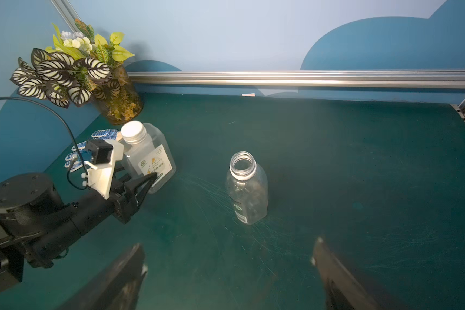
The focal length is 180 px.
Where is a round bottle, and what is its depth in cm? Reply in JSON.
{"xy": [247, 188], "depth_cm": 28.5}
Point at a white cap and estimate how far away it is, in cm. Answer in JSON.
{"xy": [133, 131], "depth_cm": 33.9}
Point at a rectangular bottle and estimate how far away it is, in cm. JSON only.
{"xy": [160, 163], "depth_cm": 40.1}
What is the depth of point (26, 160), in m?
0.583
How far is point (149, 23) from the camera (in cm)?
60.3
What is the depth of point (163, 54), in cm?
67.5
